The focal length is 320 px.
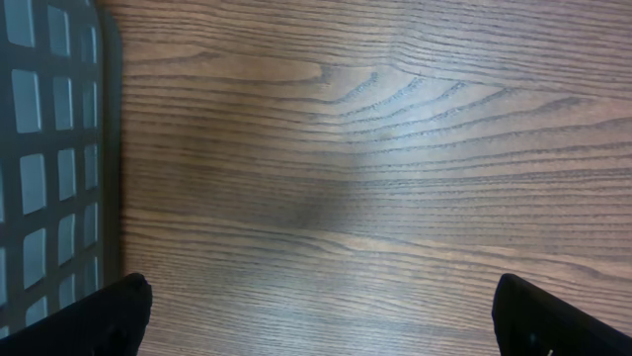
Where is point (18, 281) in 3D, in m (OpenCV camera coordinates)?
(-0.131, 0.045, 0.139)

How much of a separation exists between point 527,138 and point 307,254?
188 mm

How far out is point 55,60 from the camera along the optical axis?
15.2 centimetres

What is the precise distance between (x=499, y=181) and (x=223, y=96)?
0.217 metres

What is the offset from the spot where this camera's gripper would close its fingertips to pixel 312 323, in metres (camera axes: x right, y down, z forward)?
(-0.003, 0.086, 0.170)

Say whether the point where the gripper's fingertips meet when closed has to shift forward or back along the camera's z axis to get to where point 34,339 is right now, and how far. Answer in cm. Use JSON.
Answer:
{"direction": "back", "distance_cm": 3.6}

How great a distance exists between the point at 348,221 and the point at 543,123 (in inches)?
6.39

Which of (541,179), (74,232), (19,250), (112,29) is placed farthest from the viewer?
(541,179)

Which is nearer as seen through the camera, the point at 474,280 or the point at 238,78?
the point at 238,78

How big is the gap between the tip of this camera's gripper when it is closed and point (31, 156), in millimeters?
141

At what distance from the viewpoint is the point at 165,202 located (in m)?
0.247

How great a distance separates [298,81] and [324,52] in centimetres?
2.7

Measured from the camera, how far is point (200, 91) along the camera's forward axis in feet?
0.765

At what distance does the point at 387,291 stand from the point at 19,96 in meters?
0.254

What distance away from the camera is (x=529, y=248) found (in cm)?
25.3

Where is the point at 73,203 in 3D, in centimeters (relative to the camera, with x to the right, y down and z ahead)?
(-13.5, 1.3, 17.5)

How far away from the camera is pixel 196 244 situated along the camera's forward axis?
253mm

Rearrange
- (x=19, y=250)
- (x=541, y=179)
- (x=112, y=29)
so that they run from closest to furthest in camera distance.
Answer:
(x=19, y=250) < (x=112, y=29) < (x=541, y=179)

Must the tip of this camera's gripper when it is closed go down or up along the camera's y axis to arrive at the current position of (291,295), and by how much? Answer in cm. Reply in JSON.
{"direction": "down", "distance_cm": 6.1}

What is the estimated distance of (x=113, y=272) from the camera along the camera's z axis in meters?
0.242

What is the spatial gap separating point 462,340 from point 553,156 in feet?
0.541

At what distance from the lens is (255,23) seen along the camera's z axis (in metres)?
0.225

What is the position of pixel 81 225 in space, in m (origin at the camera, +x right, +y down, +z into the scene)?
(-0.138, 0.027, 0.185)

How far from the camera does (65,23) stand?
0.158 meters

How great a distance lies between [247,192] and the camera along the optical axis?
0.806 feet

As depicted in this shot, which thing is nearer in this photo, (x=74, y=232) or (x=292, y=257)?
(x=74, y=232)

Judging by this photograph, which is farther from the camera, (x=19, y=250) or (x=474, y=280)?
(x=474, y=280)
